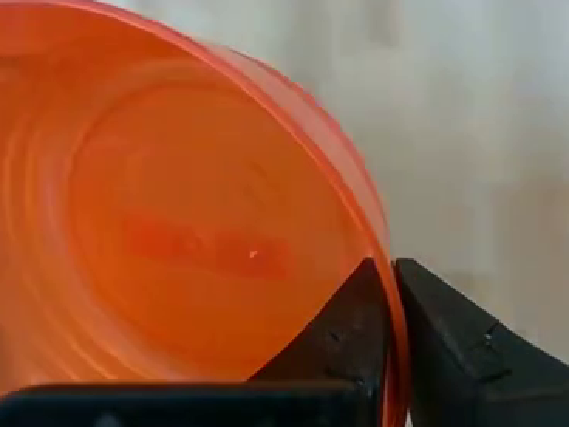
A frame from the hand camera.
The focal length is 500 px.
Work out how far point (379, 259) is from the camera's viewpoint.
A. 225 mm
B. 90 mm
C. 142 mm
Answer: B
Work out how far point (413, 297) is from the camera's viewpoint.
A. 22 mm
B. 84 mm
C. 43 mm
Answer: B
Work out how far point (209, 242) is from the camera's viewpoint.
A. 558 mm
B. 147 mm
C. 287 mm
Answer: B
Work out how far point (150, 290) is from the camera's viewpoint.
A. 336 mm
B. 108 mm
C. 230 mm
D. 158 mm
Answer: D
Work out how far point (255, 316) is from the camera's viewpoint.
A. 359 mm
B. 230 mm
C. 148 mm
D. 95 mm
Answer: C
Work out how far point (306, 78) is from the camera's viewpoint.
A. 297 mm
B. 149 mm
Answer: A
